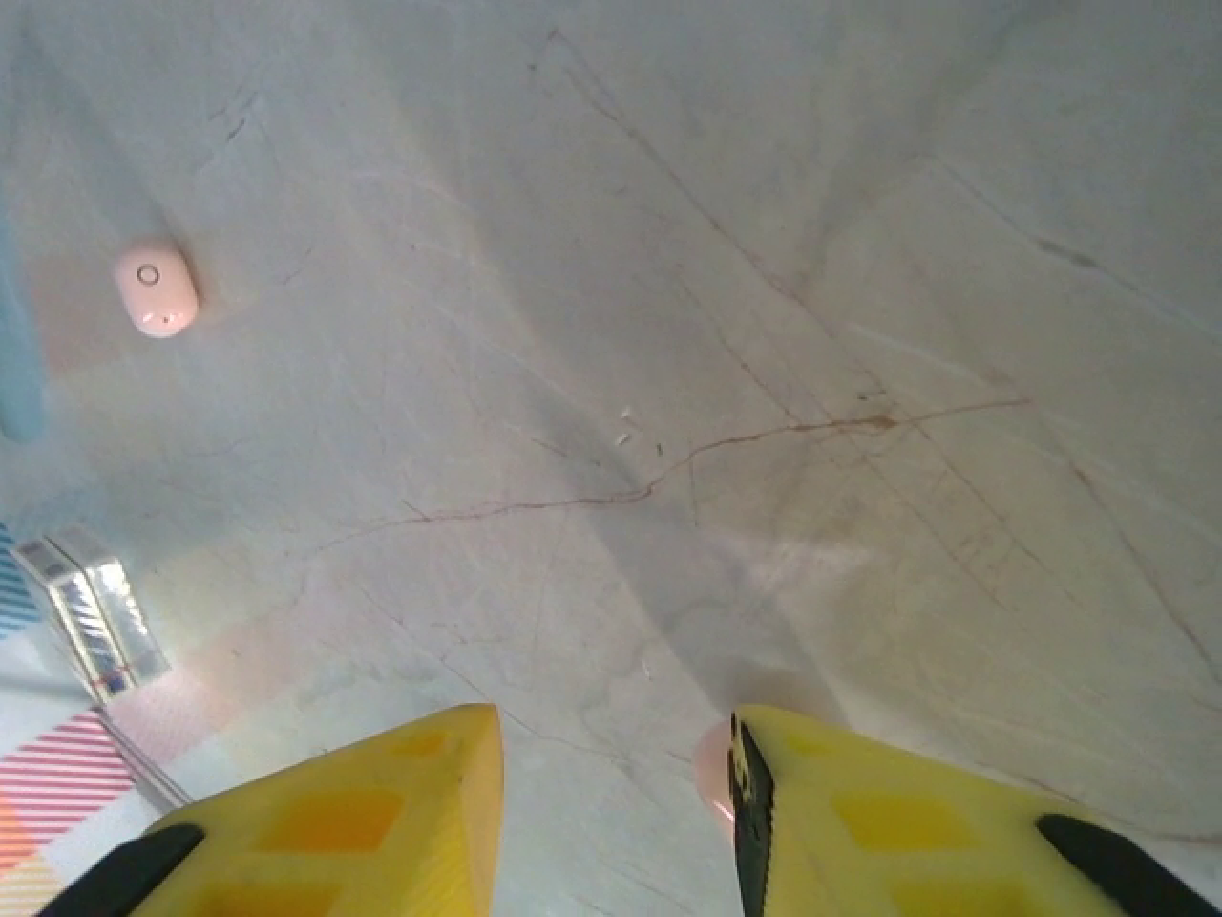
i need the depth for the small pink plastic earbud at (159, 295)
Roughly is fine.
From where the picture was taken, the small pink plastic earbud at (159, 295) is about 17cm away.
